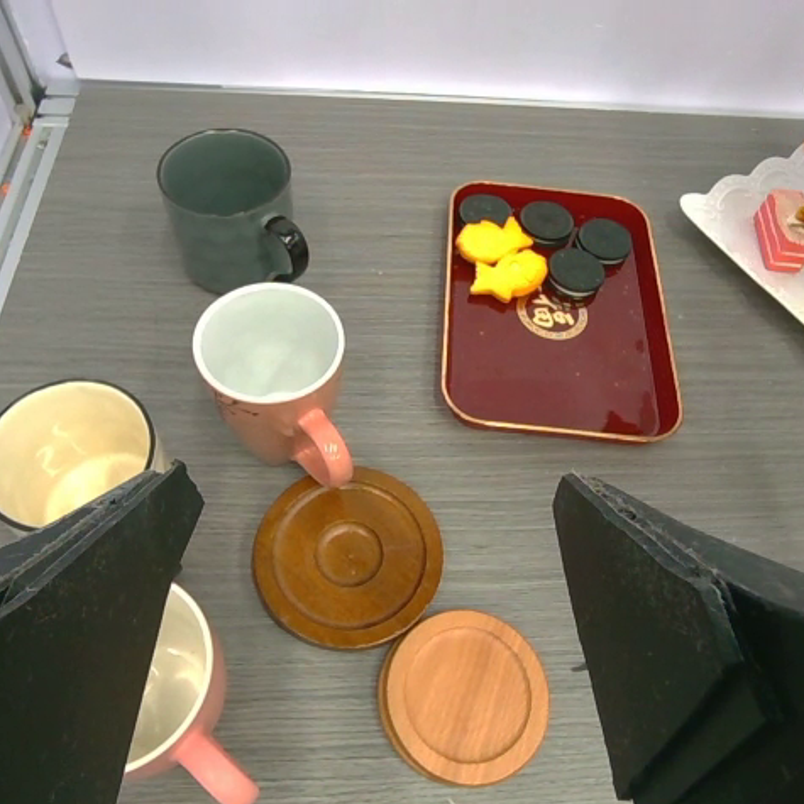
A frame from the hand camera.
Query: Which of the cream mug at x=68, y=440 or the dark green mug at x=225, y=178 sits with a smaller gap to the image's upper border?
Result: the dark green mug
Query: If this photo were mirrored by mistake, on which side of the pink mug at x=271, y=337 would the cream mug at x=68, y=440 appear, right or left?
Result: right
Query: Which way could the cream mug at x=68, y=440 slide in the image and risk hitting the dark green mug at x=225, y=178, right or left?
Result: right
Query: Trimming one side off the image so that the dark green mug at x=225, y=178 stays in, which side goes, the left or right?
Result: right
